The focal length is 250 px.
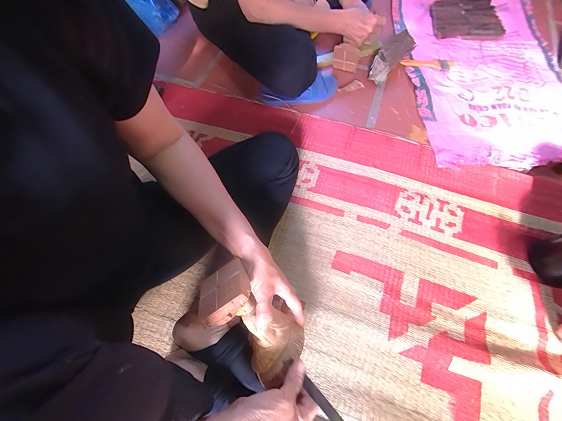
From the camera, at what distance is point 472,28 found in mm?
835

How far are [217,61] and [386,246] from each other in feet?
2.35

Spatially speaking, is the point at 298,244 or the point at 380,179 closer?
the point at 298,244

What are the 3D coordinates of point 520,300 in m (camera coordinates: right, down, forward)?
(0.462, 0.175, 0.489)

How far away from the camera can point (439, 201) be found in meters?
0.58

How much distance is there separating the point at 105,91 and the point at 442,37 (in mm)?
1012

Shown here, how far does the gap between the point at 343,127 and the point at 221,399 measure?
2.109 ft

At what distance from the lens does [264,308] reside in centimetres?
34.2

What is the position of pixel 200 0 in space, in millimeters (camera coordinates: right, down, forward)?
(-219, -571, 691)

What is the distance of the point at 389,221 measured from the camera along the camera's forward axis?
1.859 feet

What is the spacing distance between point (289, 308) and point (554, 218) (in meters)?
0.63

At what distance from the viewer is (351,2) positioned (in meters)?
0.73

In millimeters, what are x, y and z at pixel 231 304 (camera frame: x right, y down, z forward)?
(-59, 113, 305)

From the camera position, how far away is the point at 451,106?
2.307ft

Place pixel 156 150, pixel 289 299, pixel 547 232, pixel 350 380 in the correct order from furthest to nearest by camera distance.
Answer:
1. pixel 547 232
2. pixel 350 380
3. pixel 289 299
4. pixel 156 150

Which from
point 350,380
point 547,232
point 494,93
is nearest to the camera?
point 350,380

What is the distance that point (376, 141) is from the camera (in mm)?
662

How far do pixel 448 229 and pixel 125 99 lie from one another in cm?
61.5

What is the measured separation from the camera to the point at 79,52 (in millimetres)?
182

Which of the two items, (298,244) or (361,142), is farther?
(361,142)

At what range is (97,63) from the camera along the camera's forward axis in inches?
7.83

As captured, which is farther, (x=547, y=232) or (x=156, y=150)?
(x=547, y=232)

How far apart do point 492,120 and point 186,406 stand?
2.945ft
